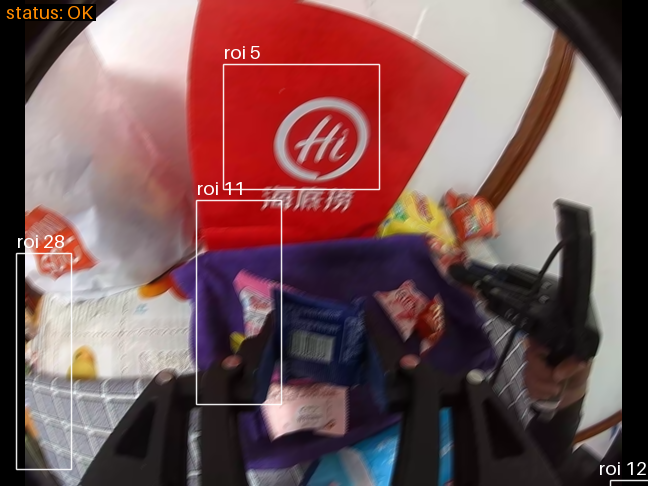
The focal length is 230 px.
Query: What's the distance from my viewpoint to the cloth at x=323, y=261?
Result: 275 mm or so.
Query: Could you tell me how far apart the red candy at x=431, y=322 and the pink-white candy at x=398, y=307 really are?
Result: About 45 mm apart.
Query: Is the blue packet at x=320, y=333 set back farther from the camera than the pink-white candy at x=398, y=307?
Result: nope
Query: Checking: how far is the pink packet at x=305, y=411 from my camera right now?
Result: It's about 161 mm away.
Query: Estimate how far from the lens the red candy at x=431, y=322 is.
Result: Maybe 236 mm.
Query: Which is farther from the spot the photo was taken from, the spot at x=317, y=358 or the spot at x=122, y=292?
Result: I'd go with the spot at x=122, y=292.
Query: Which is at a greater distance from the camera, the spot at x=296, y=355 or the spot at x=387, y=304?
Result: The farther one is the spot at x=387, y=304.
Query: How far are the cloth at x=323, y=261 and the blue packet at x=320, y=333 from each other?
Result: Roughly 180 mm in a straight line.
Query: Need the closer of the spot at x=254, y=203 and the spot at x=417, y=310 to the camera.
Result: The spot at x=254, y=203 is the nearer one.
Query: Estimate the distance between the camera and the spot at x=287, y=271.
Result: Maybe 258 mm.
